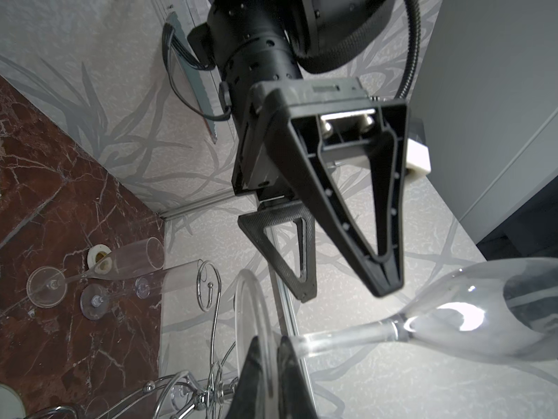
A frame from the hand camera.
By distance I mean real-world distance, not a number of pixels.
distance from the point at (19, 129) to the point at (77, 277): 288 millimetres
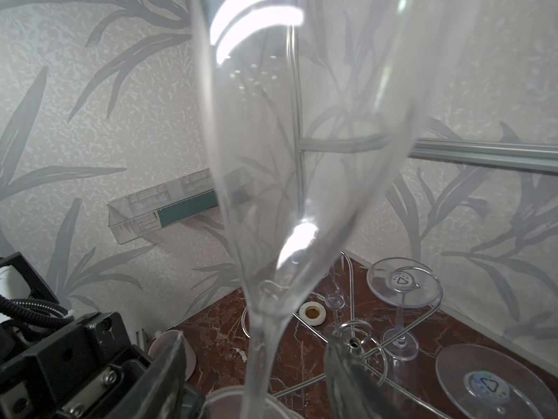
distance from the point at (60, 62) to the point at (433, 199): 896 millimetres
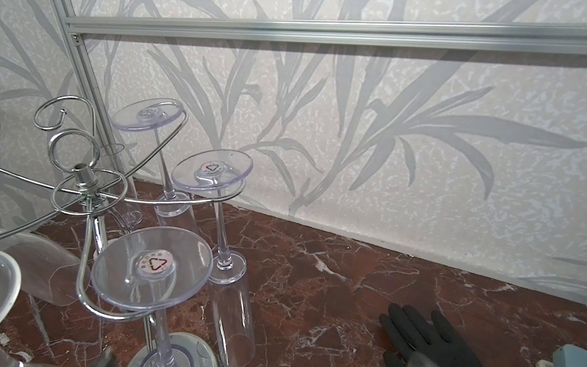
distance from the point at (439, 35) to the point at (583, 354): 439 millimetres
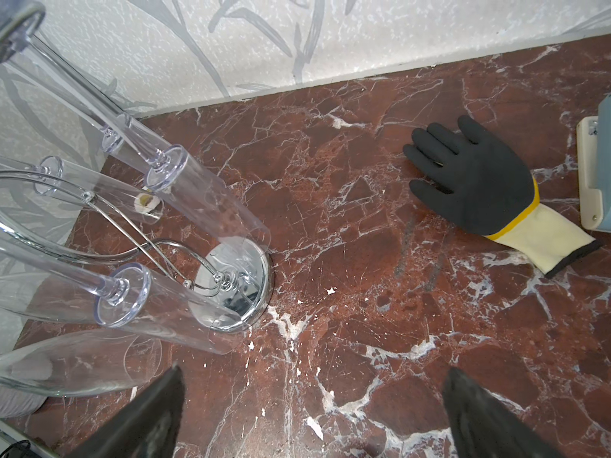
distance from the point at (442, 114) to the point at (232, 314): 447 millimetres
